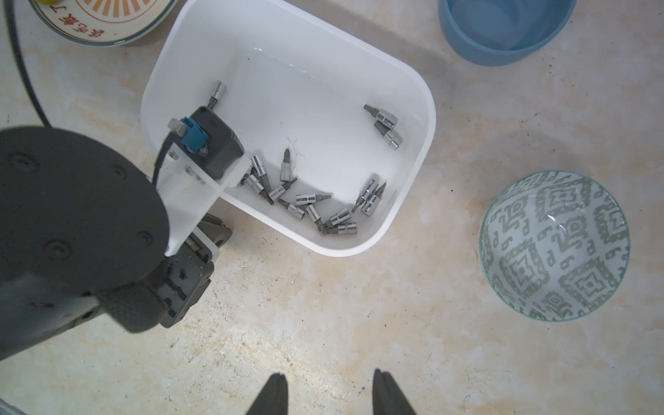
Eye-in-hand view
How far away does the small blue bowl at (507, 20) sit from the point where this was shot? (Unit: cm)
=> approx. 28.4 centimetres
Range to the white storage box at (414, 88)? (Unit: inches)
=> approx. 9.2 inches
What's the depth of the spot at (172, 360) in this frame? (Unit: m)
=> approx. 0.287 metres
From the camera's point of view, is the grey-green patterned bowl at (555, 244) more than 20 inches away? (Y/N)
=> N
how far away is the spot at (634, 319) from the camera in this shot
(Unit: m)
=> approx. 0.256 metres
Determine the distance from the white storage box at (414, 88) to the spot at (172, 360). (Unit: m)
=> approx. 0.369 metres
